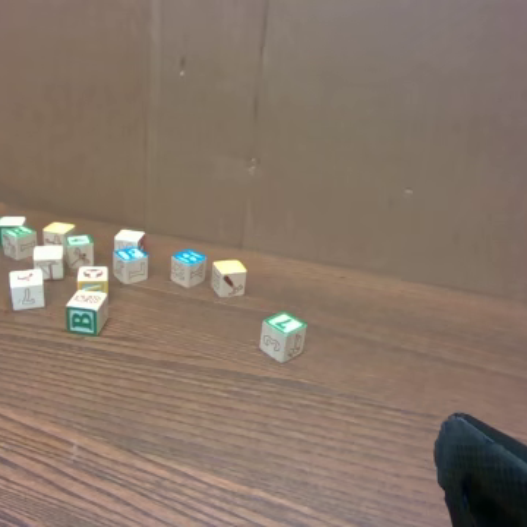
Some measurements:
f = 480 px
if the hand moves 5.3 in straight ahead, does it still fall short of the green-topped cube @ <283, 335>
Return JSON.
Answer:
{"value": true}
